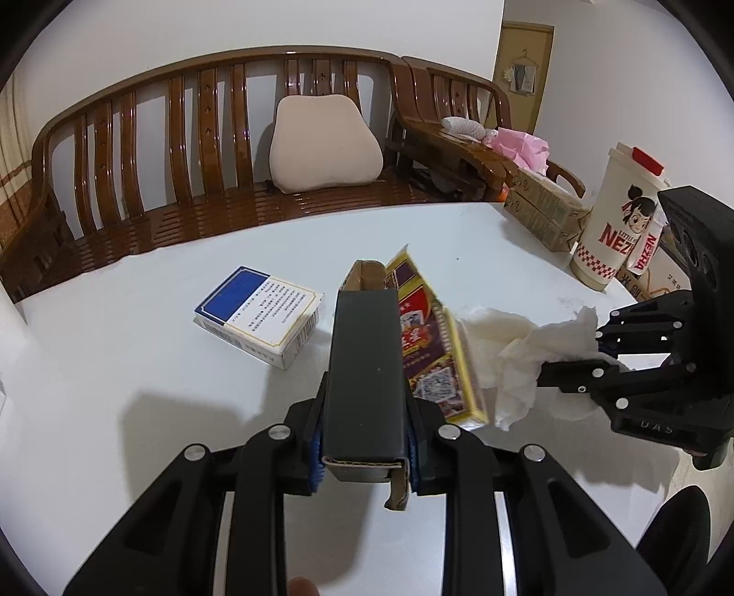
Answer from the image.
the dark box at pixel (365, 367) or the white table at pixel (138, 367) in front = the dark box
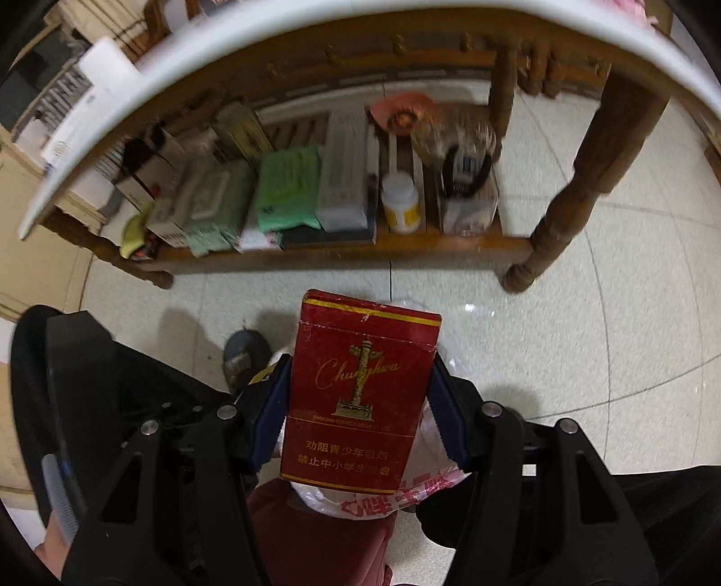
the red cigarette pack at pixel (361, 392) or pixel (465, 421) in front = pixel (465, 421)
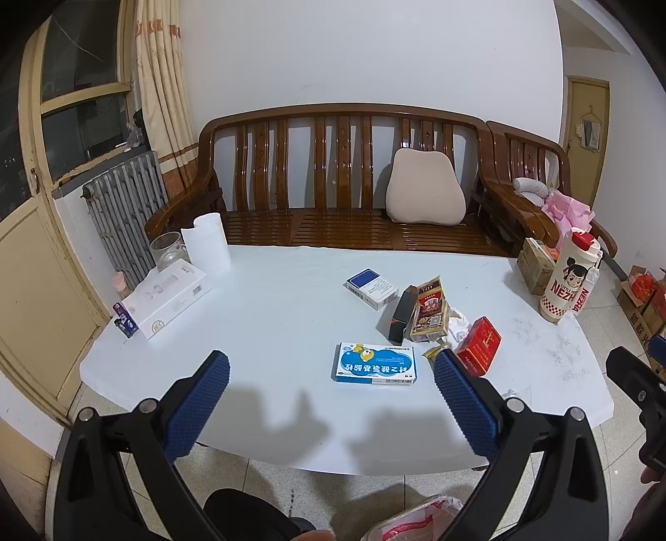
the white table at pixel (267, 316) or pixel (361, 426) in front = pixel (361, 426)
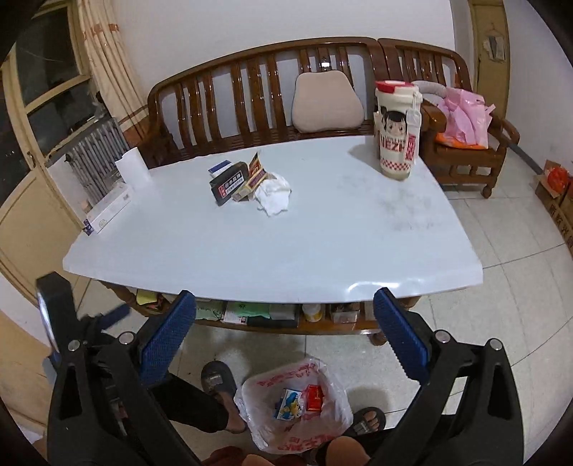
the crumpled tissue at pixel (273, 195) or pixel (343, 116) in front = the crumpled tissue at pixel (273, 195)
